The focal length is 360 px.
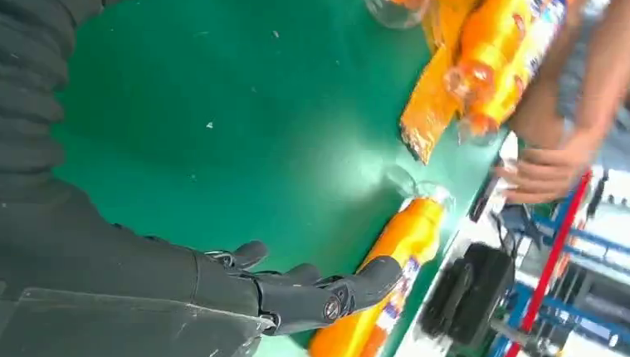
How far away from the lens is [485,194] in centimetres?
82.3

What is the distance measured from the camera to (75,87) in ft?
0.611

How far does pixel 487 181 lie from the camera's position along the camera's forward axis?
2.643ft

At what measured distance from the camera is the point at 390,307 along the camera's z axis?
0.448 m

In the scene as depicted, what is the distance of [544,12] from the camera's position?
1.667 ft

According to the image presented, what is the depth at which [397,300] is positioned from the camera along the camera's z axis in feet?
1.490

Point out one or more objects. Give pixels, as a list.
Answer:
- lone bottle (408, 233)

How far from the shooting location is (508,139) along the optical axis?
2.707 ft
